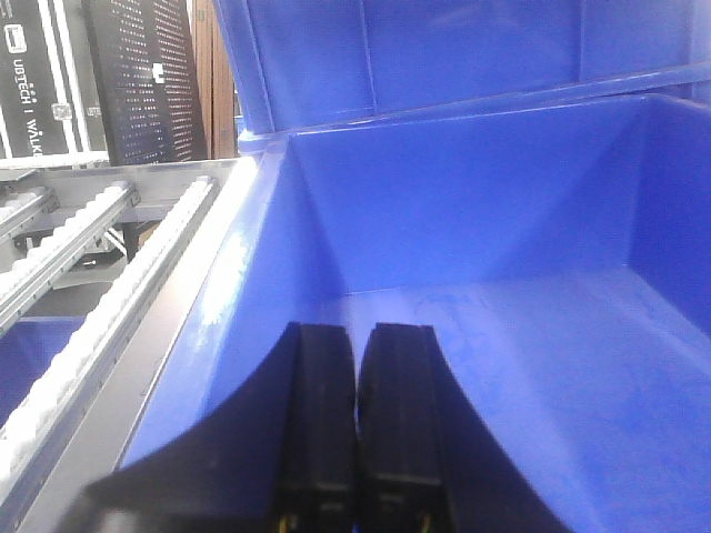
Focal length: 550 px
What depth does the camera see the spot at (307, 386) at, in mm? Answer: 93
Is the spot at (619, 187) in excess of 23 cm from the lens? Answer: Yes
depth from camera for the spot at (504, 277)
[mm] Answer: 538
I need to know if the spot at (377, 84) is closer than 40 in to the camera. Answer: Yes
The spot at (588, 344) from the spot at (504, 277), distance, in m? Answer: 0.117
